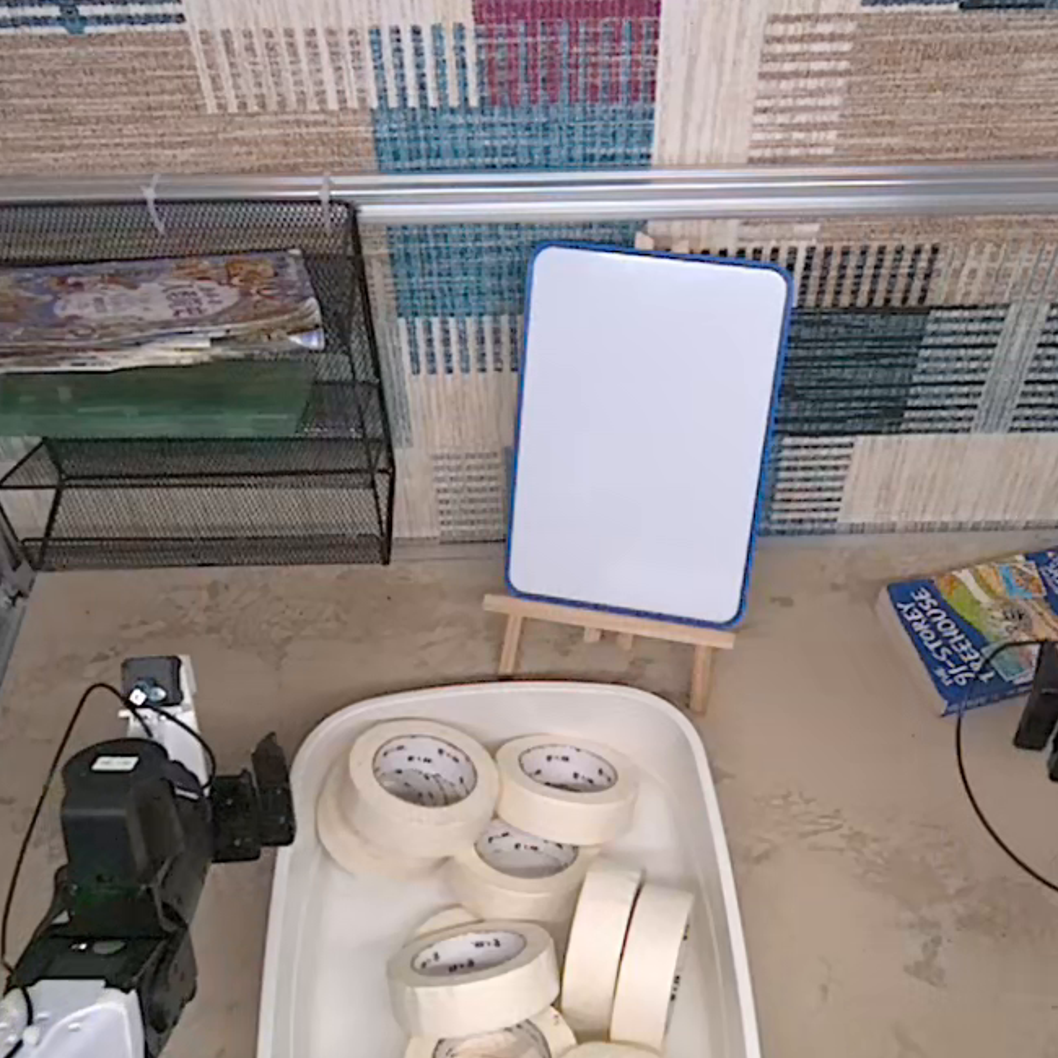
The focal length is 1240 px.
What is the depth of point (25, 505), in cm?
121.8
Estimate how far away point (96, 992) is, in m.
0.608
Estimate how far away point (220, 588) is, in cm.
121.4
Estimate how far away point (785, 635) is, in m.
1.184
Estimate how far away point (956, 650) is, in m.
1.122
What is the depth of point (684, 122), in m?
0.944
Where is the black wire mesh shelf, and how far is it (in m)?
(202, 384), 1.060 m
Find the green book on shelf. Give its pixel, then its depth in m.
(7, 401), 1.047 m
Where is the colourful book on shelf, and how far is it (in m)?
(179, 301), 0.878 m
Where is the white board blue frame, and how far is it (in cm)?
(651, 386), 97.9 cm
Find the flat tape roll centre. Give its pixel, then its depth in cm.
(494, 972), 81.7 cm
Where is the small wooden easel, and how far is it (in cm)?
(703, 640), 105.7 cm
